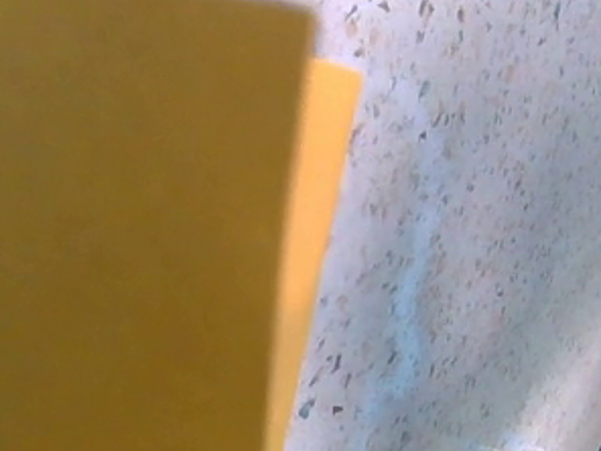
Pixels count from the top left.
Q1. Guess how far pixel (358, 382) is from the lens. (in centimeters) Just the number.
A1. 13.9

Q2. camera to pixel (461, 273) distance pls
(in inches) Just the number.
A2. 6.9

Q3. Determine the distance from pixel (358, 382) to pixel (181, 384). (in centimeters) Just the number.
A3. 8.1

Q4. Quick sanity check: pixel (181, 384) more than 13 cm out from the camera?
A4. no

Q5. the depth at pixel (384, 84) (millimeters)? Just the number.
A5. 119

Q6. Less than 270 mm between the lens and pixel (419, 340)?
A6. yes

